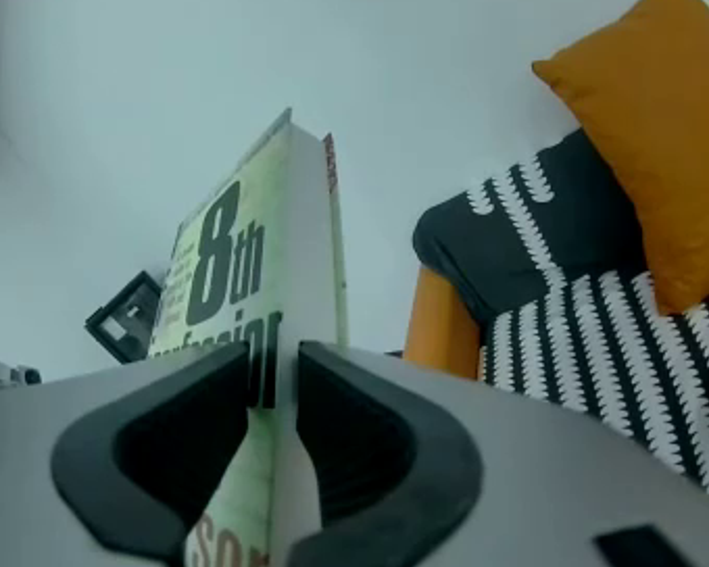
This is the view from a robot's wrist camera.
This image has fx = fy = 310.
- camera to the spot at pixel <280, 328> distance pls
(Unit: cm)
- I'd say 11.7 centimeters.
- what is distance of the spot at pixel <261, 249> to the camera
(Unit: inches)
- It's roughly 5.1 inches from the lens.
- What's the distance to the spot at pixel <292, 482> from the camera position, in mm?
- It's about 111 millimeters away.
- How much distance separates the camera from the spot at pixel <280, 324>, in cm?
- Somewhere near 11.8 centimeters.
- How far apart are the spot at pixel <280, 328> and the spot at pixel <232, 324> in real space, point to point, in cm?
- roughly 2.5 centimeters
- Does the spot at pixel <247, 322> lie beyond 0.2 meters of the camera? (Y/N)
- N
